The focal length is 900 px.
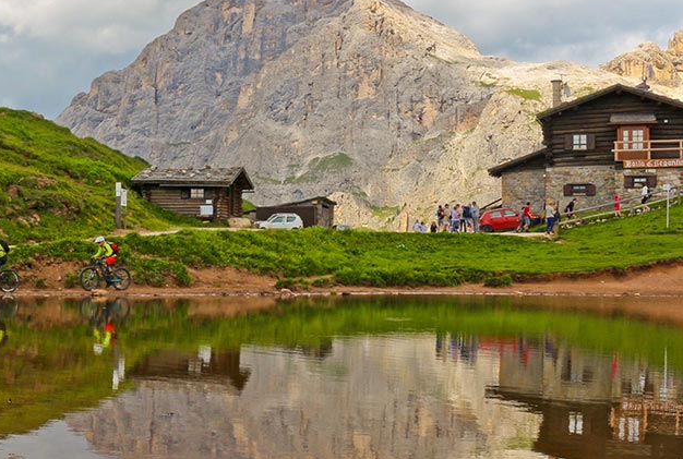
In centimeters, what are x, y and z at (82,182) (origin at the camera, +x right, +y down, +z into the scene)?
(-1795, -325, 6230)

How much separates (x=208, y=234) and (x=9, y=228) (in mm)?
10207

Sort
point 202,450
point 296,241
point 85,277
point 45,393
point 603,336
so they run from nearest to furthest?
point 202,450 → point 45,393 → point 603,336 → point 85,277 → point 296,241

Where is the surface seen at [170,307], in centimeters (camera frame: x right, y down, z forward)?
(-590, 271, 3112)

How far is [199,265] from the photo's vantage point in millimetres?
40369

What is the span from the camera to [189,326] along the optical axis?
25213mm

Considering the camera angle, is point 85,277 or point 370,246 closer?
point 85,277

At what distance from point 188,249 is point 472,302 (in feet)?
44.2

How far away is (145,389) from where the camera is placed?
15052 mm

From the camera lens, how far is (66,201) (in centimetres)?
5001

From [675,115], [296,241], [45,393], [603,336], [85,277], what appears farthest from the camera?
[675,115]

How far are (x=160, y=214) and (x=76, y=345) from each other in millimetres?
47173

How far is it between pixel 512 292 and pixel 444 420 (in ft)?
88.0

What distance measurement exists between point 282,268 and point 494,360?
22.9 metres

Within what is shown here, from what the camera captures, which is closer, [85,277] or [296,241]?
[85,277]

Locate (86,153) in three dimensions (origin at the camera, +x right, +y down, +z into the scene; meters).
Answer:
(-22.20, -6.66, 78.30)

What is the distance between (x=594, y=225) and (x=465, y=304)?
2528 centimetres

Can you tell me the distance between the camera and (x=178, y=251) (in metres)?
40.5

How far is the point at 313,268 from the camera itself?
139 ft

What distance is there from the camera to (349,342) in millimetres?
22080

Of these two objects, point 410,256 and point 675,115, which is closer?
point 410,256

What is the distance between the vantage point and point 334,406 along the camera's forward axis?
46.5ft

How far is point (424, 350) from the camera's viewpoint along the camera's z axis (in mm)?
20943
